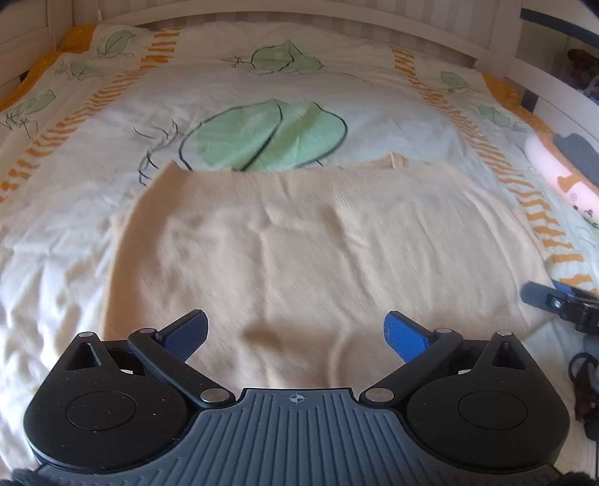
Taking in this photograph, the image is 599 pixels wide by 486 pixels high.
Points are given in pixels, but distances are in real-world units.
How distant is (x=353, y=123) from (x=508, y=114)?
677 mm

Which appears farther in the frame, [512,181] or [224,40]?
[224,40]

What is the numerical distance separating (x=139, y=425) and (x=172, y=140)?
1.247ft

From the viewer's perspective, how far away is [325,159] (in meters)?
0.30

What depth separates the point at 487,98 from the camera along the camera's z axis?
69.4 centimetres

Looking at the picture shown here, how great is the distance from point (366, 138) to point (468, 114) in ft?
1.57

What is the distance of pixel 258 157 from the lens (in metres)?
0.30

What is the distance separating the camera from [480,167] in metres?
0.36

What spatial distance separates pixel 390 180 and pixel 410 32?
975mm

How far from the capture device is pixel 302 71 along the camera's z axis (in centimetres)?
61.9

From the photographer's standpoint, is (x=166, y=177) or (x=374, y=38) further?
(x=374, y=38)

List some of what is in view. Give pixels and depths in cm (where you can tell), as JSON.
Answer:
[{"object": "white cover", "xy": [261, 86], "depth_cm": 50.3}, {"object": "pink plush toy", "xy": [562, 175]}, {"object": "cream knitted garment", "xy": [299, 243], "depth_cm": 20.7}]

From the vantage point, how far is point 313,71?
0.63 meters

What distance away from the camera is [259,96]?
46.1 centimetres

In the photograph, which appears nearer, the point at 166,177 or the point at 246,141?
the point at 166,177

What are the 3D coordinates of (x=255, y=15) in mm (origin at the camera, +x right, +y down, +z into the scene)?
(-148, -851, 731)

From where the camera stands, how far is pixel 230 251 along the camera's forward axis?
19.9cm

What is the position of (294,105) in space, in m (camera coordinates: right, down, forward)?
(-0.002, -0.248, 0.430)
